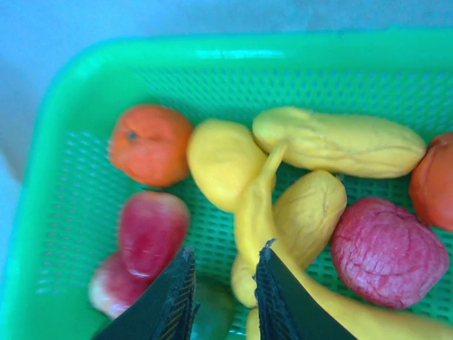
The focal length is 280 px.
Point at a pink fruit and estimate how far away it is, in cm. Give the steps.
Pixel: (391, 258)
Opposite edges: (354, 291), (415, 216)
Apparent size = sqrt((415 - 354)**2 + (291 - 216)**2) = 97 px
Actual size ~ 6.2 cm
Distance = focal length * actual size / apparent size = 280 * 6.2 / 97 = 17.9 cm
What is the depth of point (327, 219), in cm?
19.2
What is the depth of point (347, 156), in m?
0.194
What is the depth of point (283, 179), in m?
0.248
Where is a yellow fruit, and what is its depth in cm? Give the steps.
Pixel: (359, 145)
Opposite edges: (252, 130), (424, 155)
Apparent size = sqrt((424 - 252)**2 + (155 - 130)**2) = 174 px
Actual size ~ 11.9 cm
Distance = focal length * actual size / apparent size = 280 * 11.9 / 174 = 19.1 cm
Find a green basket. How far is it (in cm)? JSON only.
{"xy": [393, 74], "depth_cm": 16.9}
